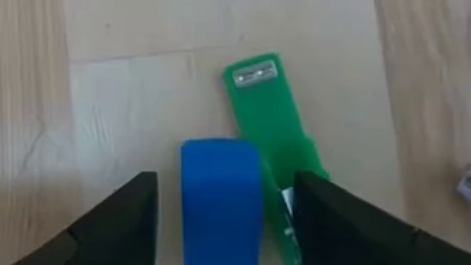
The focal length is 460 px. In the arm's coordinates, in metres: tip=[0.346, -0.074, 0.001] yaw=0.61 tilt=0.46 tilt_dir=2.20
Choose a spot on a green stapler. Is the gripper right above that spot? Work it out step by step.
Green stapler: pixel (273, 170)
Going straight down, the gripper lands at: (229, 190)
Error right in the image ≈ 0.013 m
Error up in the image ≈ 0.004 m
Image right, in the arm's axes = (cos(yaw), sin(yaw)) = (cos(0.61), sin(0.61)) = (0.820, 0.573)
Image up, in the arm's axes = (-sin(yaw), cos(yaw)) = (-0.573, 0.820)
Move = error right × image right + error up × image up = 0.013 × (0.820, 0.573) + 0.004 × (-0.573, 0.820) = (0.008, 0.011) m
New position = tip + move = (0.346, -0.074) + (0.008, 0.011) = (0.354, -0.063) m
Distance to move = √(0.008² + 0.011²) = 0.014 m
Lined up (within 0.02 m)? 0.014 < 0.02, so yes
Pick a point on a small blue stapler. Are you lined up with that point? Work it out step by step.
Small blue stapler: pixel (218, 216)
Going straight down, the gripper lands at: (229, 190)
Error right in the image ≈ -0.003 m
Error up in the image ≈ -0.005 m
Image right, in the arm's axes = (cos(yaw), sin(yaw)) = (cos(0.61), sin(0.61)) = (0.820, 0.573)
Image up, in the arm's axes = (-sin(yaw), cos(yaw)) = (-0.573, 0.820)
Move = error right × image right + error up × image up = -0.003 × (0.820, 0.573) + (-0.005) × (-0.573, 0.820) = (0.000, -0.006) m
New position = tip + move = (0.346, -0.074) + (0.000, -0.006) = (0.346, -0.080) m
Distance to move = √(0.000² + (-0.006)²) = 0.006 m
Lined up (within 0.02 m)? 0.006 < 0.02, so yes
